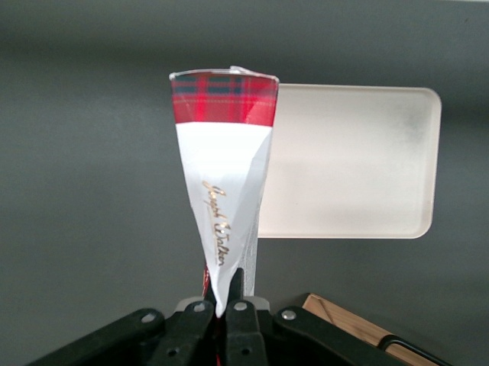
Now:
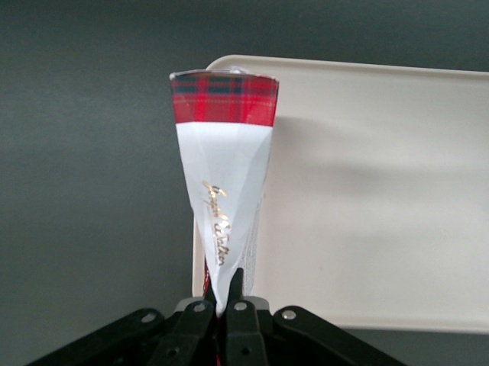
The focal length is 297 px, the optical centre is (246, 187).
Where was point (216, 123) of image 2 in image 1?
moved
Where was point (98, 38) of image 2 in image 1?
[168, 76]
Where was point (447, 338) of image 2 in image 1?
[374, 243]
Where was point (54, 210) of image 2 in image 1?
[140, 172]
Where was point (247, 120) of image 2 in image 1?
moved
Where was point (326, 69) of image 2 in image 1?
[290, 88]
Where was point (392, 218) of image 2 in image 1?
[334, 170]
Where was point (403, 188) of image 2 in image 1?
[339, 152]
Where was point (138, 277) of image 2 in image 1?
[188, 211]
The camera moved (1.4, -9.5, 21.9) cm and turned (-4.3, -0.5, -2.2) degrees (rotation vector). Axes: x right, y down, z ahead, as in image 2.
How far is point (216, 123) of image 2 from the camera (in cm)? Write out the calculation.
Match in image 1: it moved, so can't triangulate
Estimated depth ~ 12.2 cm
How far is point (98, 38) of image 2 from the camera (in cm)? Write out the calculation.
Match in image 1: (168, 76)
Lens distortion: small
With the camera's turn undone = (168, 76) rotated by (4.3, 0.5, 2.2) degrees = (173, 47)
Parallax in x = 173 - 98 = 75 px
Pixels from centre = 173 - 246 = -73 px
Depth = (focal length * move right - pixels from centre * move ahead) / parallax = (297 * 1.4 - (-73) * 21.9) / 75 = (415.8 - (-1598.7)) / 75 = 2014.5 / 75 = 26.9 cm
